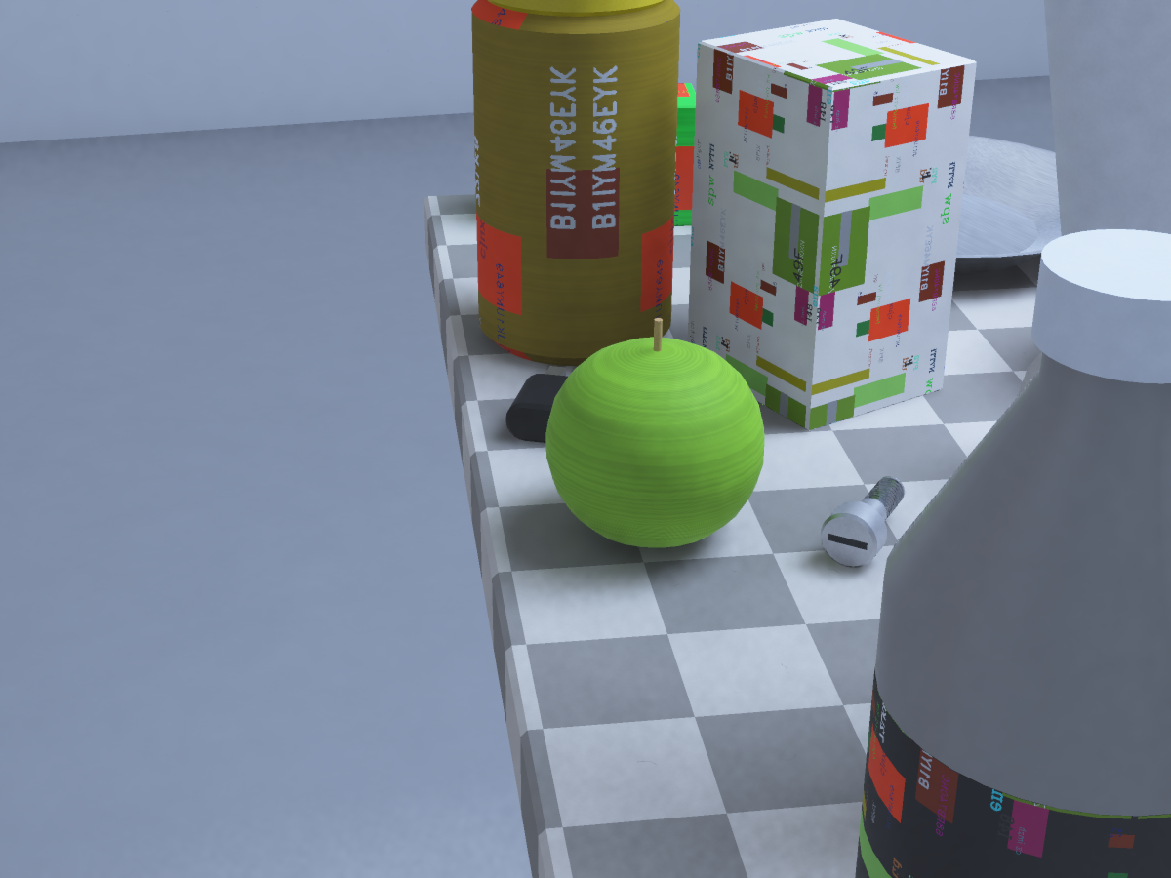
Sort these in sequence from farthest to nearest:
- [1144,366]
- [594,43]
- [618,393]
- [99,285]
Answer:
[99,285], [594,43], [618,393], [1144,366]

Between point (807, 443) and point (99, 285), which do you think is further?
point (99, 285)

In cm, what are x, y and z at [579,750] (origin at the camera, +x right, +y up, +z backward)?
(-0.2, -8.3, -47.4)

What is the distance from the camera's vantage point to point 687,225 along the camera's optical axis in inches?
33.11

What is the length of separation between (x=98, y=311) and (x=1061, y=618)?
2.455 metres

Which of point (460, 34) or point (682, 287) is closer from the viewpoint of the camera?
point (682, 287)

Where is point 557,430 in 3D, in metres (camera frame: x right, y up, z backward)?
(-0.009, 0.003, -0.551)

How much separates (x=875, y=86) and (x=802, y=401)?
0.116 m

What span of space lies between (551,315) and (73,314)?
203.2cm

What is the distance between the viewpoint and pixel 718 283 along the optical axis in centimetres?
67.0

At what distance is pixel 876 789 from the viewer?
0.999 feet

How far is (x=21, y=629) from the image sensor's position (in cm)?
182.6

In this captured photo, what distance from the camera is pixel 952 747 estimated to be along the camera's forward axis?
0.280 metres

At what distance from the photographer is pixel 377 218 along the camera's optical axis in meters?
2.952

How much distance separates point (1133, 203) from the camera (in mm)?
368

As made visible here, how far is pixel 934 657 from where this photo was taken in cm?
27.8

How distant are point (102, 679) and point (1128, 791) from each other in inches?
62.56
